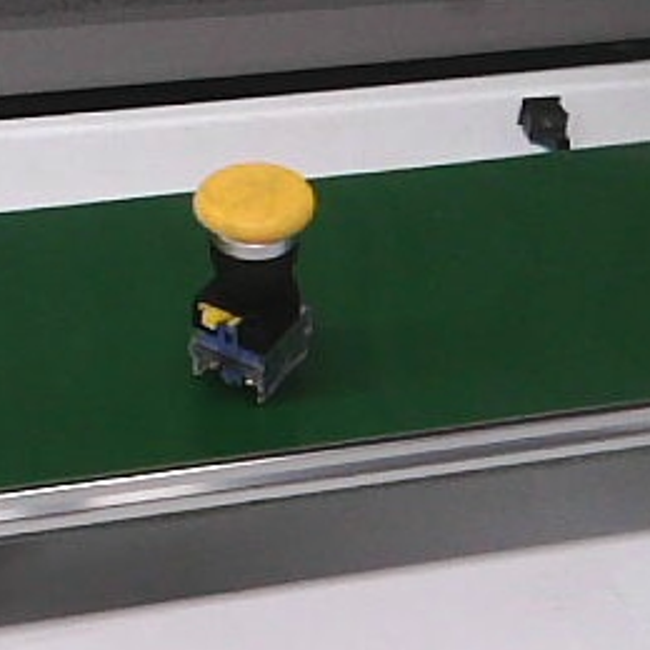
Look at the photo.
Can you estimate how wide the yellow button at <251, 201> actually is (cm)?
It measures about 3.7 centimetres.
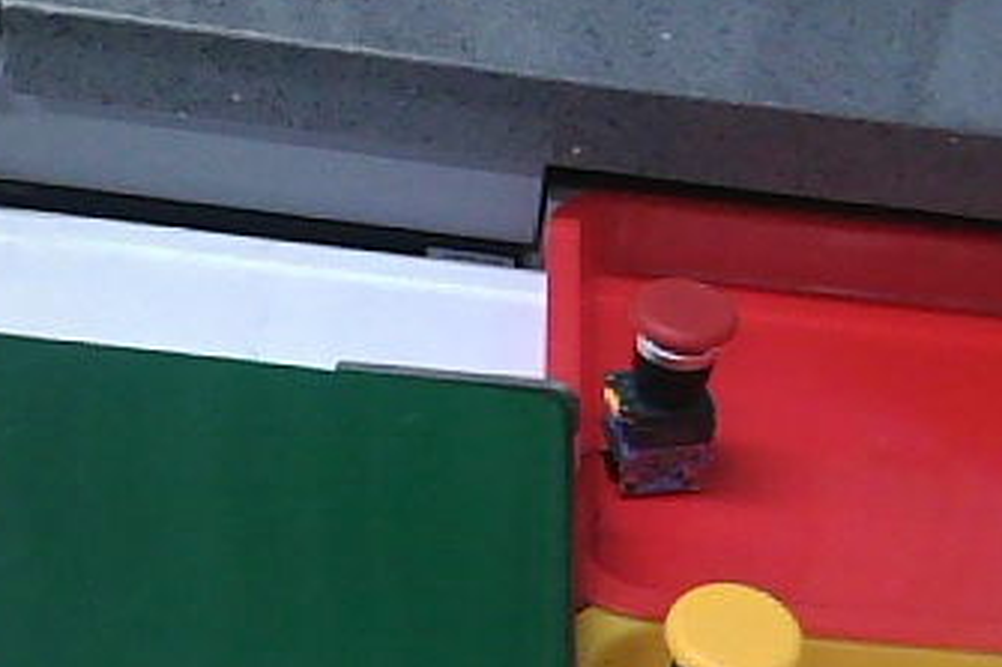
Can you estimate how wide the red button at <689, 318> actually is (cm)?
It measures about 3.6 centimetres.
